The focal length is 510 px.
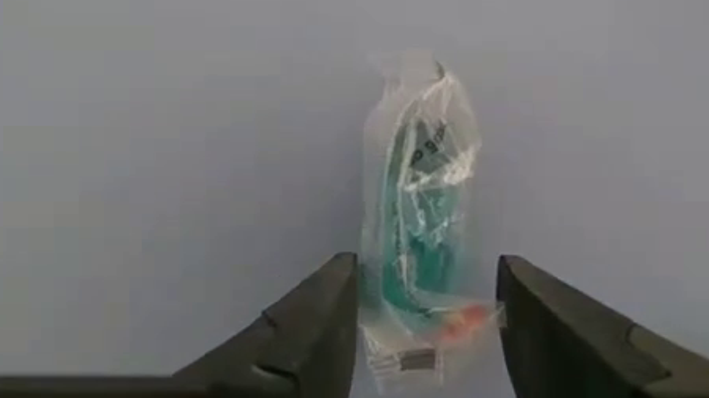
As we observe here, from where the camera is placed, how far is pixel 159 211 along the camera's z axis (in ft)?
0.377

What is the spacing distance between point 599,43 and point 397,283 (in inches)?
3.03

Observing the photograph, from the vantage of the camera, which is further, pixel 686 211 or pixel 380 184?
pixel 686 211

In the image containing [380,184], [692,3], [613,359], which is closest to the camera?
[613,359]

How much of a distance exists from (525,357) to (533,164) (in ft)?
0.163

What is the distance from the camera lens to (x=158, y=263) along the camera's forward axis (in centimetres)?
11.5

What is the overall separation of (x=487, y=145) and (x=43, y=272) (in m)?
0.102

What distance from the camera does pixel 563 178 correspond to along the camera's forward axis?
12.0 centimetres

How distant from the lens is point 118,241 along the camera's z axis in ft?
0.376

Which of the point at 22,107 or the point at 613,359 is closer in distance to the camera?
the point at 613,359

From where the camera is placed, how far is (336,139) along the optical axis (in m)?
0.117

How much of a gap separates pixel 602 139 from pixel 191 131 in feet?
0.316

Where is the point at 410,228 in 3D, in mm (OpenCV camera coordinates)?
(11, 6, 100)

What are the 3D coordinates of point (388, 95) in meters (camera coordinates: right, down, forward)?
(0.008, -0.023, 0.113)

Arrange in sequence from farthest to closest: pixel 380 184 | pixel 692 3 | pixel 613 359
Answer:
pixel 692 3 > pixel 380 184 > pixel 613 359

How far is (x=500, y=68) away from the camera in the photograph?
4.66 inches

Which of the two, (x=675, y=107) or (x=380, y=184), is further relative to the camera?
(x=675, y=107)

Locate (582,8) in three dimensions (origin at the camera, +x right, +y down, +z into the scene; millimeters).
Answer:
(55, -46, 119)

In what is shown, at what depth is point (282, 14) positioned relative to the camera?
115 millimetres

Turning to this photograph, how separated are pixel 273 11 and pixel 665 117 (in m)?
0.098

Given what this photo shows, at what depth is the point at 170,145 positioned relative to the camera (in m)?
0.115

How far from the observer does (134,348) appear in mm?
115

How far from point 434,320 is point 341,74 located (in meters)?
0.058
